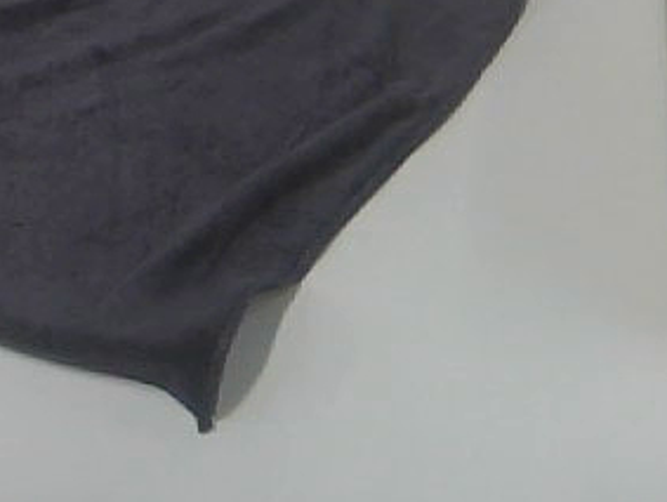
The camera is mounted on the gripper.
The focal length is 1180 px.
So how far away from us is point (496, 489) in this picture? 408 millimetres
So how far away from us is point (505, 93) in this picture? 553 millimetres
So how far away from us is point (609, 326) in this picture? 457 millimetres
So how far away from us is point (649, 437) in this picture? 422 millimetres
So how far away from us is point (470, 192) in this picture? 508 millimetres
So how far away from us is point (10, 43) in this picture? 582 millimetres
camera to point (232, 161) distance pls 520 millimetres
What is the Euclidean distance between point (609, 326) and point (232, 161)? 178 millimetres
